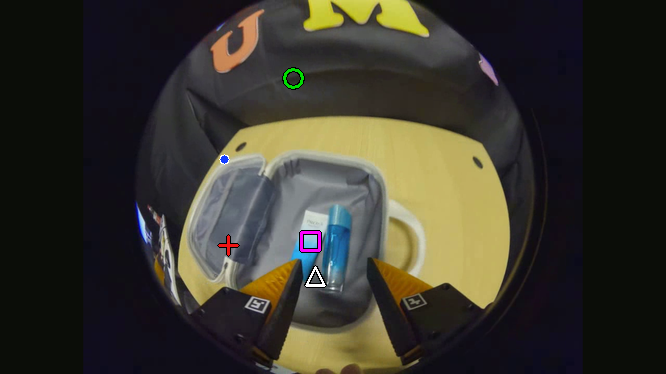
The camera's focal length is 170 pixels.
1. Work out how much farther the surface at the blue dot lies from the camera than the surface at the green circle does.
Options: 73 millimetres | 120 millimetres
120 millimetres
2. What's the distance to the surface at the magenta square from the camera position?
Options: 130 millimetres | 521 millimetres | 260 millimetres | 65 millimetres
260 millimetres
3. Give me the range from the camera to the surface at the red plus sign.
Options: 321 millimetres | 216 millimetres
216 millimetres
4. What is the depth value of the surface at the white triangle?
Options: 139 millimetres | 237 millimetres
237 millimetres
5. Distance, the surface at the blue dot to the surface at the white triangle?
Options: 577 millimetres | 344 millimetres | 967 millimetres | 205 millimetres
577 millimetres
